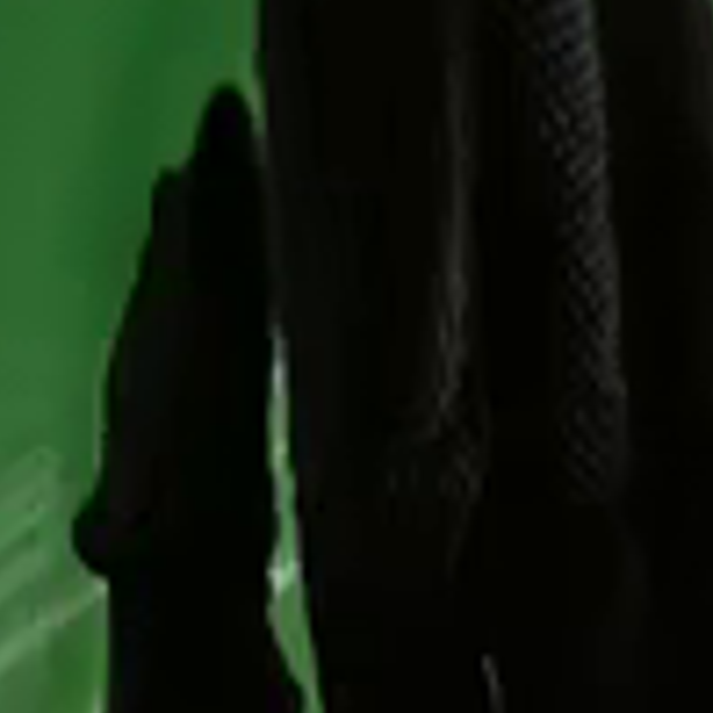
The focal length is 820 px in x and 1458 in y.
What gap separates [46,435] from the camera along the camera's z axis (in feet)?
3.999

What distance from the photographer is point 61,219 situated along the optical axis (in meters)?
1.201

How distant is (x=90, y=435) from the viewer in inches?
48.20

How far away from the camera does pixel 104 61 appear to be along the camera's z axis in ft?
3.902

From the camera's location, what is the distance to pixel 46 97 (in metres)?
1.180

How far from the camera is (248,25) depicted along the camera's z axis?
4.021 feet

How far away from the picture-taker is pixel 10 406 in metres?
1.210
